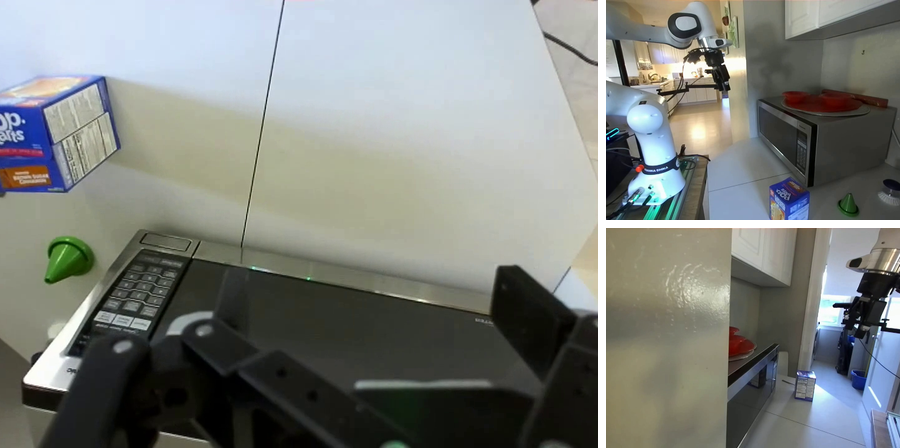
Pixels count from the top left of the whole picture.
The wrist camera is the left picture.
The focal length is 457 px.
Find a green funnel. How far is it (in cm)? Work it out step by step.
Position in the image: (67, 258)
Edge pixels: (60, 237), (72, 276)
Apparent span = sqrt((72 - 60)^2 + (276 - 237)^2) = 41 px
Physical span: about 6.5 cm
Depth = focal length * physical span / apparent span = 457 * 6.5 / 41 = 72.5 cm
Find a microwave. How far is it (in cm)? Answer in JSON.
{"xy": [147, 280], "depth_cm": 57.4}
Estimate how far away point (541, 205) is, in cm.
59.1
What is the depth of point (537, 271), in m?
0.64
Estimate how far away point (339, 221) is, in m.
0.64
